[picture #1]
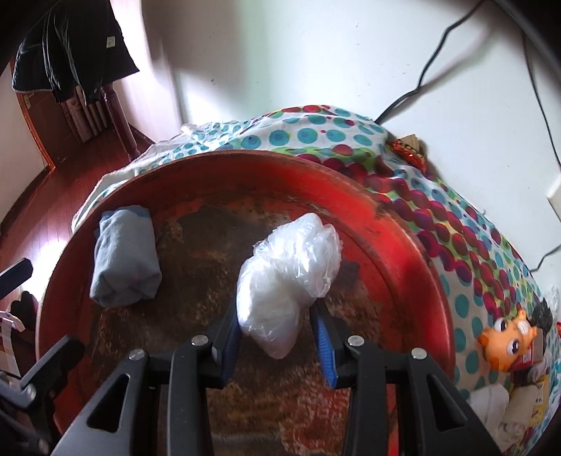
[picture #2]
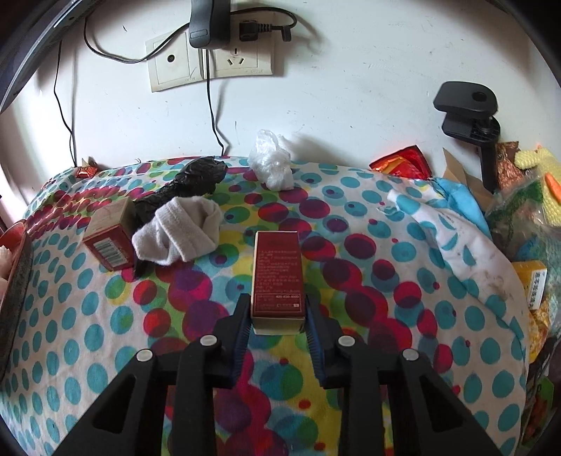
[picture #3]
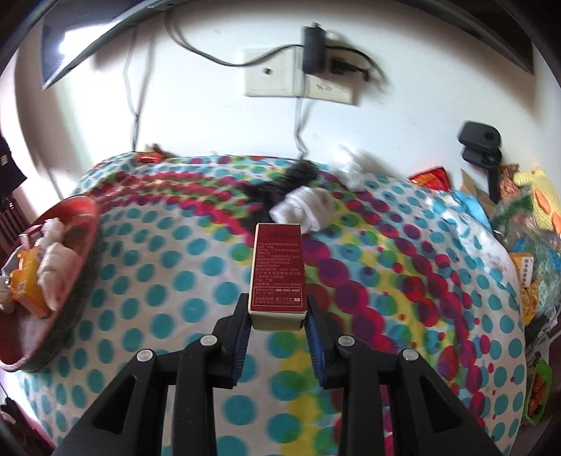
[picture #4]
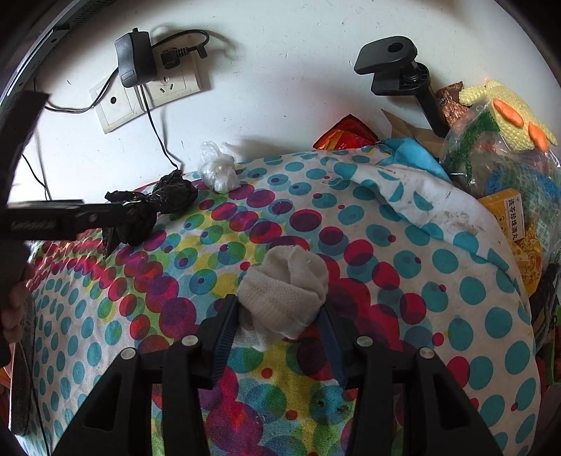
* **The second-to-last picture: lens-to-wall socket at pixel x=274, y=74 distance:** 25 cm.
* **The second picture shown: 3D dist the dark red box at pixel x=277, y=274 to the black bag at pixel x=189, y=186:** 12 cm.
